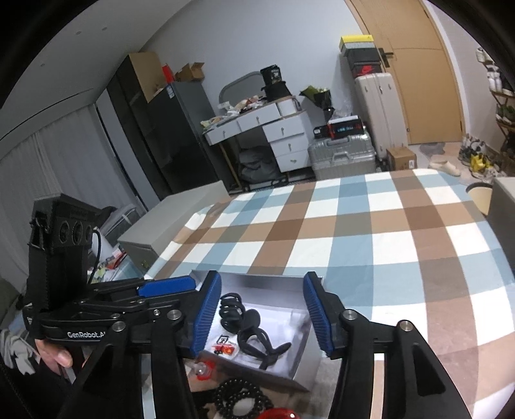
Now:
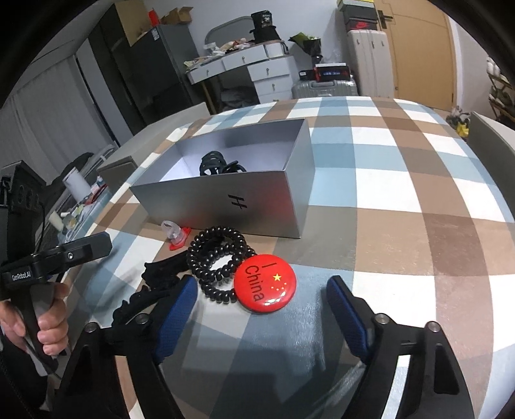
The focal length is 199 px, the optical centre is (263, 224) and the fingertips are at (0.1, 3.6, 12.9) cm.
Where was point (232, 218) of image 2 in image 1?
[252, 369]
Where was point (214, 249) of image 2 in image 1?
[237, 393]
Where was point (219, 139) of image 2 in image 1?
[237, 279]
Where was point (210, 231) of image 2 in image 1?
[233, 381]
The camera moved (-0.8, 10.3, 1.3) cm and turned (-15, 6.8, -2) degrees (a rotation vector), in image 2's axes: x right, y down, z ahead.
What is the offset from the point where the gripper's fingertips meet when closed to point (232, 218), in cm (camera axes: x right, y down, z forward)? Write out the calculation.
Match in image 1: (252, 369)
Lens distortion: too large to triangulate
Depth by eye ~ 16.3 cm
Right of the camera = (x - centre x) * depth / focal length = (232 - 263) * 16.3 / 199 = -2.5 cm
Down from the camera = (y - centre y) * depth / focal length = (218 - 224) * 16.3 / 199 = -0.5 cm
From the fingertips = (right, down, depth) - fingertips = (-2.5, -0.5, 16.3) - (0.1, 3.6, 12.9) = (-2.6, -4.1, 3.4) cm
Between the fingers? no
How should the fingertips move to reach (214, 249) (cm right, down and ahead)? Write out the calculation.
Match in image 1: (237, 393)
Lens distortion: too large to triangulate
Depth by eye ~ 16.4 cm
Right of the camera ~ -4.2 cm
Down from the camera ~ 2.2 cm
From the fingertips = (right, down, depth) - fingertips = (-4.2, 2.2, 16.4) - (0.1, 3.6, 12.9) = (-4.3, -1.4, 3.5) cm
Between the fingers? no
